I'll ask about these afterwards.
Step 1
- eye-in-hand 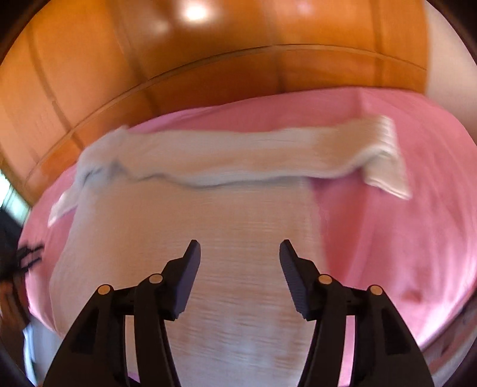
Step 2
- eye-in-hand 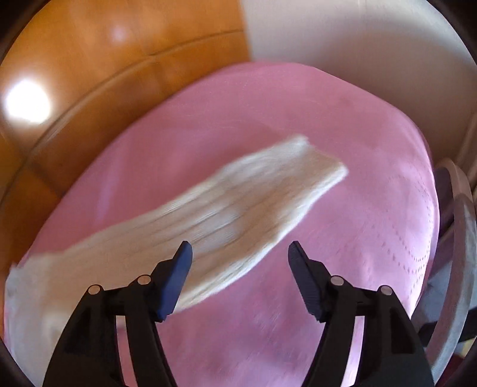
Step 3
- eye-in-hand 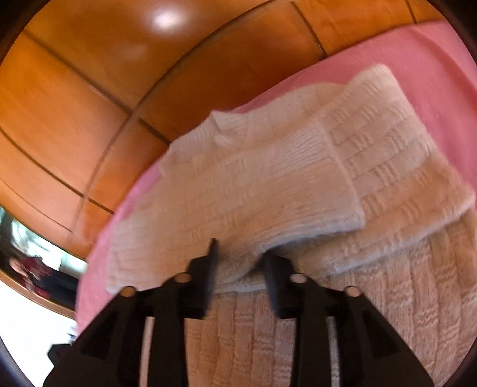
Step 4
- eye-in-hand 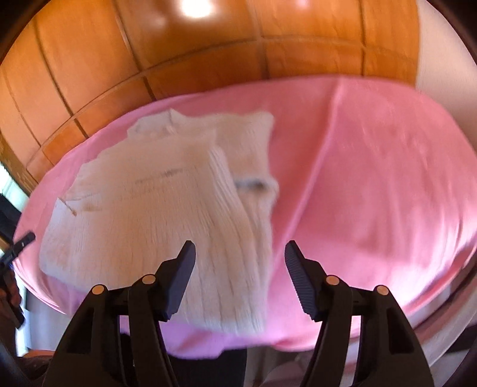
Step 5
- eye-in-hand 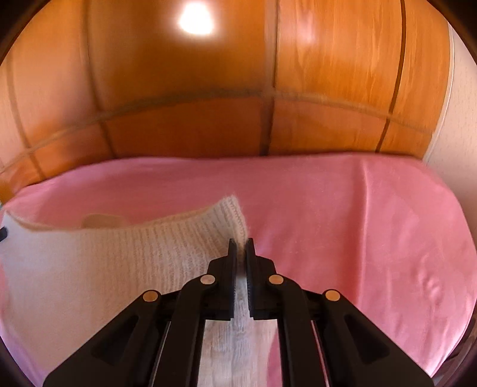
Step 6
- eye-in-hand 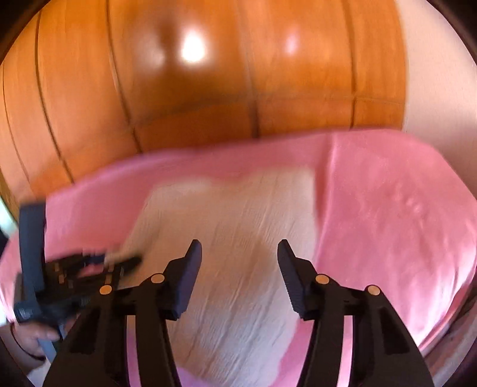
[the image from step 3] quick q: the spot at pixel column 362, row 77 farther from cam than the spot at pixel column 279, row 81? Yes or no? no
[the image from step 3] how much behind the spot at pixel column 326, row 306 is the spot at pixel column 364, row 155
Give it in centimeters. 4.3 cm
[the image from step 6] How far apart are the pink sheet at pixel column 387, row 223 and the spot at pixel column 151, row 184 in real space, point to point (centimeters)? 51.6 cm
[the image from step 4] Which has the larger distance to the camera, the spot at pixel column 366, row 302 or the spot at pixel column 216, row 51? the spot at pixel column 216, row 51
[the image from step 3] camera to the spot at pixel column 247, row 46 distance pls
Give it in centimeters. 25.0 cm
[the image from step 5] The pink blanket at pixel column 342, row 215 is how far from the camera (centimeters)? 25.7 cm
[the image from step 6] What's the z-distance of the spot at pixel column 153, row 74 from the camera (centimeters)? 43.1 cm
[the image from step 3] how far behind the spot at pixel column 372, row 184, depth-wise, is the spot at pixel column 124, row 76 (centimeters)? 15.3 cm
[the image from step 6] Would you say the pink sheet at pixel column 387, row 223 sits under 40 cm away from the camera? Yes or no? yes
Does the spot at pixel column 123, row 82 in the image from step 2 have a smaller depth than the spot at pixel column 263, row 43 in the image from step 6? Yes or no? yes
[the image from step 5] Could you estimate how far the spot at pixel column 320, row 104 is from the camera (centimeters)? 34.7 cm
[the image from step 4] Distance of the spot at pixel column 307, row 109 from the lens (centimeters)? 30.3 cm
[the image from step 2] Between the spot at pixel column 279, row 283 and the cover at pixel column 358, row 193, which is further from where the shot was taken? the cover at pixel column 358, row 193
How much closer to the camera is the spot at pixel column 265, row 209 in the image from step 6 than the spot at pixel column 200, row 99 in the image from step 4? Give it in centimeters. 25.2 cm
